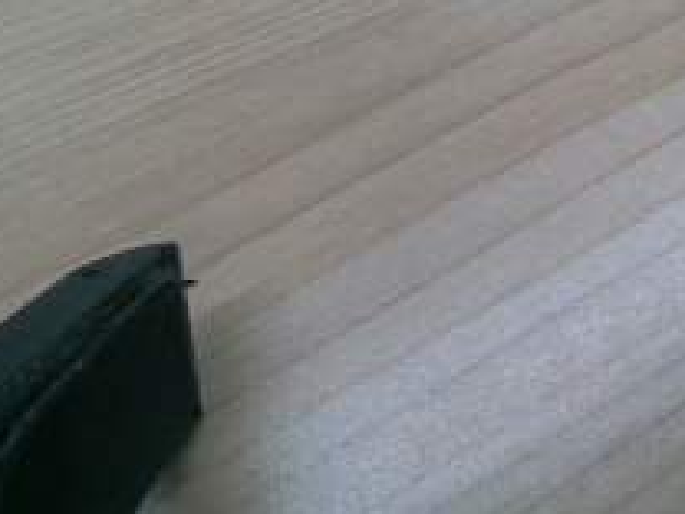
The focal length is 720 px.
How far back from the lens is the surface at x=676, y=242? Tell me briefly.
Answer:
The depth is 99 millimeters.
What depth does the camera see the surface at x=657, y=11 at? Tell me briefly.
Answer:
It's roughly 116 millimeters from the lens.
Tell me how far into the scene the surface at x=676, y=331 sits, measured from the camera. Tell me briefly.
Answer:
Its depth is about 93 millimeters.
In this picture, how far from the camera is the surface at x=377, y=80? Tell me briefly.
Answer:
The depth is 119 millimeters.
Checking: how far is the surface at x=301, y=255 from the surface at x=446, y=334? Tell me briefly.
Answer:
My estimate is 25 millimeters.
